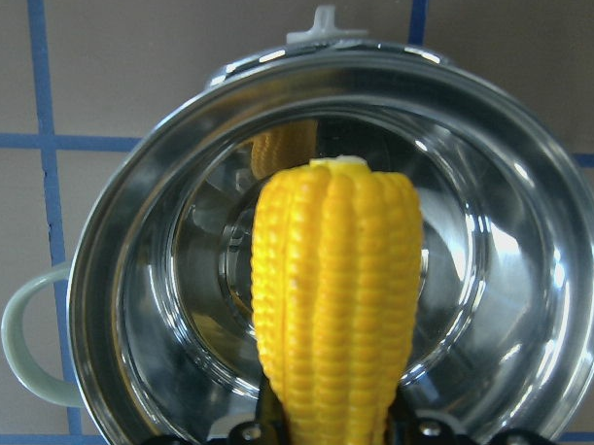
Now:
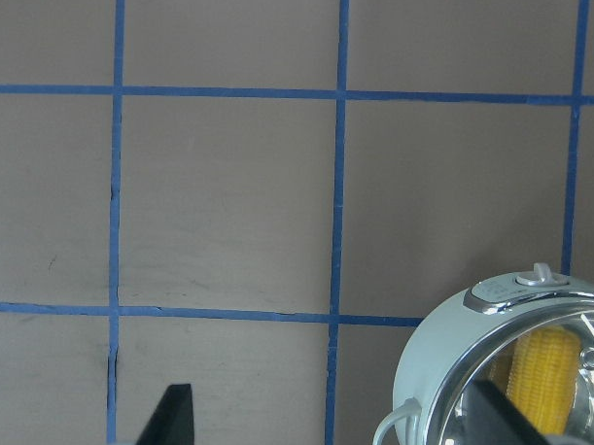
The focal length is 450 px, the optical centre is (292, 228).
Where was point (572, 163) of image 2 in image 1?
out of view
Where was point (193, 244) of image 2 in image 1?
out of view
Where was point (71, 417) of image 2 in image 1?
out of view
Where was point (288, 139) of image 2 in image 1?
out of view
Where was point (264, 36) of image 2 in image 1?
out of view
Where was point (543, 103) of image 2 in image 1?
out of view
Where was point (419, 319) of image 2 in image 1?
hidden
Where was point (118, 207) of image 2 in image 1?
out of view
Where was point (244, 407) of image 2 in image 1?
out of view
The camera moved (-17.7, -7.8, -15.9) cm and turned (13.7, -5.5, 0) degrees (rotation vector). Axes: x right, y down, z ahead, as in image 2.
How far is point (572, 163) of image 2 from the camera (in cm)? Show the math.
Same point in image 1: out of view, so can't triangulate
Estimated depth ~ 46.7 cm
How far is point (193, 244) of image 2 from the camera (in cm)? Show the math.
Same point in image 1: out of view, so can't triangulate
Estimated depth ~ 48.5 cm
